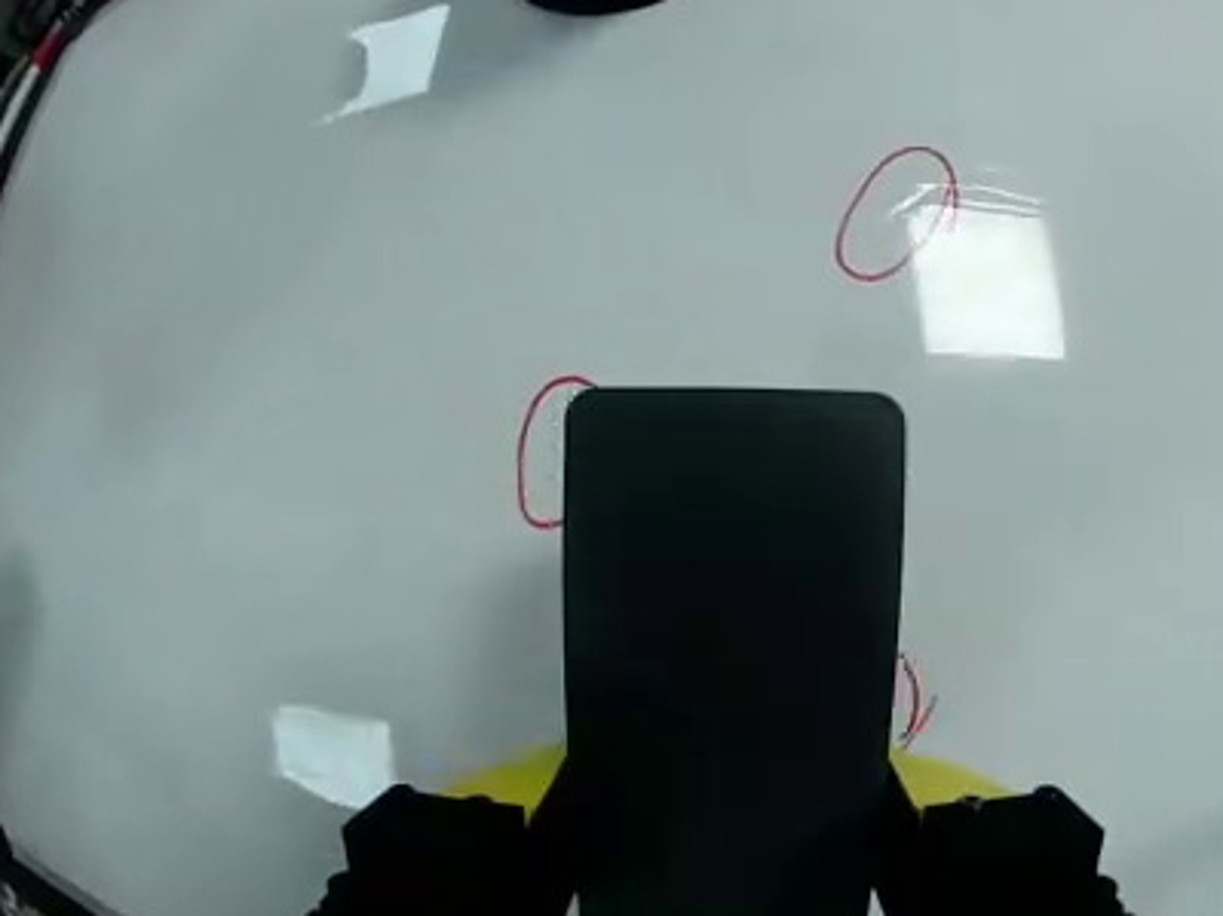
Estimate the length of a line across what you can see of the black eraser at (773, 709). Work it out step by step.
Actual size ≈ 4.6 cm
Edge pixels: (564, 700), (888, 714)
Size in the image = √((888 - 564)² + (714 - 700)²) = 324 px
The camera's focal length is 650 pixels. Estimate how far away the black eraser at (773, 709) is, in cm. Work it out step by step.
Depth = focal length · actual size / size in the image = 650 · 4.6 / 324 = 9.2 cm
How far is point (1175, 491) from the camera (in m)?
0.177
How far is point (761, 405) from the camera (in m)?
0.085
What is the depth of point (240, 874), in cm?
17.7
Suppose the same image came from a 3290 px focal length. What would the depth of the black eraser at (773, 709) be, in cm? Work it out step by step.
Depth = focal length · actual size / size in the image = 3290 · 4.6 / 324 = 46.7 cm
